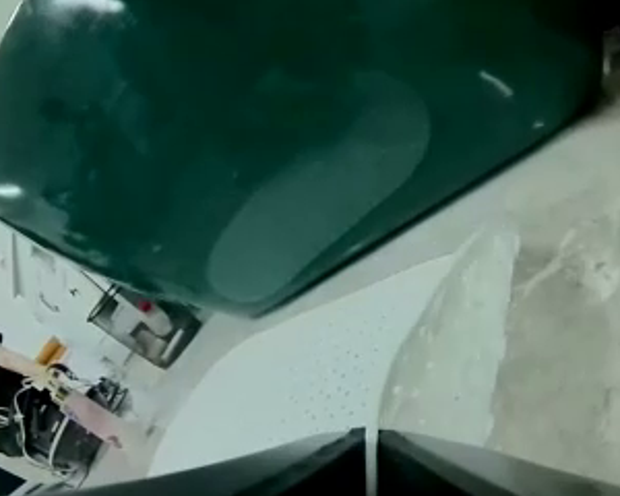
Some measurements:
How far away from the viewer does the spot at pixel (556, 335) sit, in centimeters? Tell me briefly.
Roughly 15.9 cm.

What's the distance from my viewpoint to the spot at pixel (118, 333), in centimeters? Tell me briefly.
97.3 cm.

The spot at pixel (550, 106) or the spot at pixel (360, 220), farther from camera? Tell me briefly.
Farther: the spot at pixel (360, 220)

Distance from camera: which is greater, the spot at pixel (335, 249) or the spot at pixel (517, 191)? Answer in a sentence.
The spot at pixel (335, 249) is farther.

Work out how far the spot at pixel (517, 191) is from the spot at pixel (360, 220). Answer in centimeters. Tell me briefly.
Somewhere around 22.3 cm.

